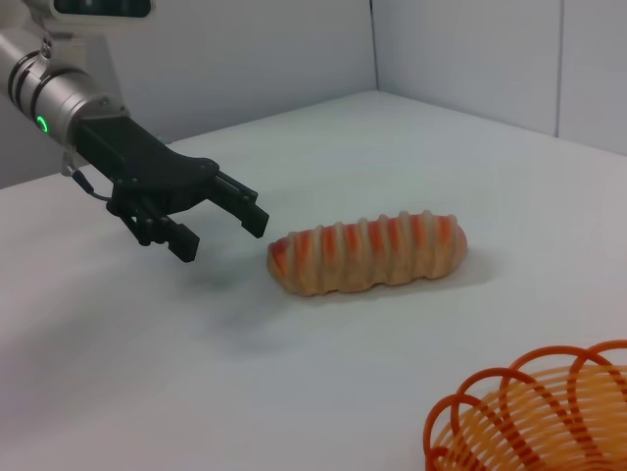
**Distance between the spot at 487,181 and the basket at pixel 534,416 please
A) 10cm
B) 18cm
C) 33cm
D) 6cm**
C

**Guess how far the spot at 586,384 is from the lens.
A) 93cm
B) 169cm
C) 28cm
D) 52cm**
C

**In three-dimensional space, how far apart are the spot at 418,374 and the spot at 457,133?
A) 74cm
B) 44cm**
B

**Is it more than 12cm from the camera to the basket at pixel 534,416?
A) No
B) Yes**
B

**Tell me the distance from the viewpoint to the spot at 418,374.
A) 23cm
B) 34cm**
B

**What is the distance between the camera and the spot at 79,188?
A) 115cm
B) 74cm**
B

**Can you measure the spot at 586,384 to the spot at 219,433?
A) 87cm
B) 40cm
C) 19cm
D) 186cm**
C

